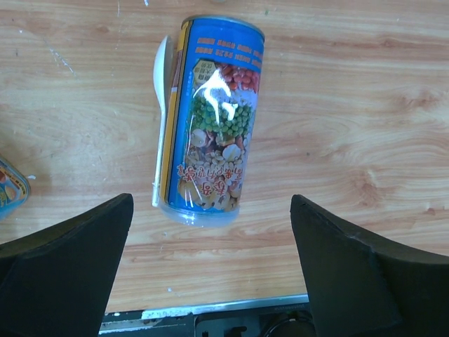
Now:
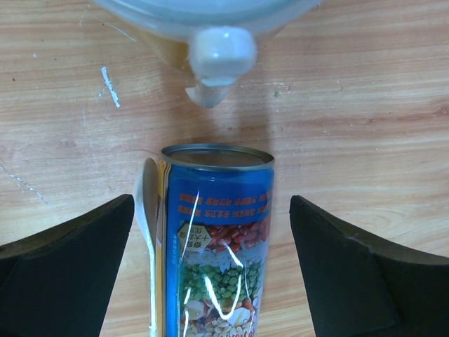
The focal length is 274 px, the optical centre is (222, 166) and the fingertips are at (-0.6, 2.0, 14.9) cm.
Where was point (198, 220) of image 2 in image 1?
[210, 57]
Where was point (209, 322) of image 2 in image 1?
[208, 152]
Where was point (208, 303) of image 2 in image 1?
[209, 135]
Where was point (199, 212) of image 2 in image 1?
[211, 50]
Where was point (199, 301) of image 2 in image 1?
[203, 131]
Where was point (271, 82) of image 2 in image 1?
[263, 3]
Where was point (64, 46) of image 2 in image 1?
out of view
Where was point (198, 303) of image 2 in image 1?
[202, 133]
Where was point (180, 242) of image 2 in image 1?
[194, 76]
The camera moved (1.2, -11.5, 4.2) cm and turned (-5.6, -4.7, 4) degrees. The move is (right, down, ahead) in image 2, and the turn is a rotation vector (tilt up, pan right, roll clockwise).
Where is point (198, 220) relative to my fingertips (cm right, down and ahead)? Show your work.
Match in image 1: (210, 57)
Lens distortion: small
With the camera's turn undone = (210, 57) rotated by (5.6, 4.7, -4) degrees = (224, 25)
Shift in y = 25 − 220 = -195 px
Pixels from centre = 25 − 166 = -141 px
Depth = (focal length × move down − pixels from centre × move ahead) ÷ shift = (274 × (-11.5) − (-141) × 4.2) ÷ (-195) = (-3151 − (-592.2)) ÷ (-195) = -2558.8 ÷ (-195) = 13.1 cm
Right of the camera = (x − centre x) × depth ÷ focal length = (198 − 222) × 13.1 ÷ 274 = -1.1 cm
Down from the camera = (y − centre y) × depth ÷ focal length = (220 − 166) × 13.1 ÷ 274 = 2.6 cm
Offset = (right, down, depth) − fingertips = (-1.1, 2.6, 13.1) − (-0.6, 2.0, 14.9) = (-0.5, 0.6, -1.8) cm
If I closed now, would that point be between the fingertips? yes
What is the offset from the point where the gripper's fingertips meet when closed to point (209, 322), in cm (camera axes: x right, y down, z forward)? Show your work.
Match in image 1: (208, 152)
Lens distortion: small
With the camera's turn undone = (208, 152) rotated by (5.6, 4.7, -4) degrees = (229, 125)
Shift in y = 125 − 322 = -197 px
Pixels from centre = 125 − 166 = -41 px
Depth = (focal length × move down − pixels from centre × move ahead) ÷ shift = (274 × (-11.5) − (-41) × 4.2) ÷ (-197) = (-3151 − (-172.2)) ÷ (-197) = -2978.8 ÷ (-197) = 15.1 cm
Right of the camera = (x − centre x) × depth ÷ focal length = (209 − 222) × 15.1 ÷ 274 = -0.7 cm
Down from the camera = (y − centre y) × depth ÷ focal length = (322 − 166) × 15.1 ÷ 274 = 8.6 cm
Offset = (right, down, depth) − fingertips = (-0.7, 8.6, 15.1) − (-0.6, 2.0, 14.9) = (-0.1, 6.6, 0.2) cm
If I closed now, would that point be between the fingertips? no
